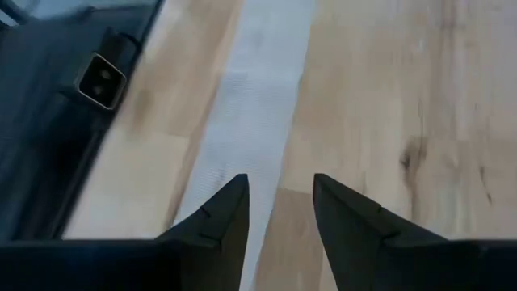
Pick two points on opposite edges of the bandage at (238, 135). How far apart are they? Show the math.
Actual size ≈ 7.5 cm
Endpoints: (205, 128), (285, 147)
Apparent size = sqrt((285 - 205)^2 + (147 - 128)^2) = 82 px
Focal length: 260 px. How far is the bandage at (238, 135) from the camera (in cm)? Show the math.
Depth = focal length * actual size / apparent size = 260 * 7.5 / 82 = 23.8 cm
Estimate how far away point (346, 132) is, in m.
0.208
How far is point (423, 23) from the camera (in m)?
0.226
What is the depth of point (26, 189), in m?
0.267
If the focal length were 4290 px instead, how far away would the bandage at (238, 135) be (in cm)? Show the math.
Depth = focal length * actual size / apparent size = 4290 * 7.5 / 82 = 392.4 cm
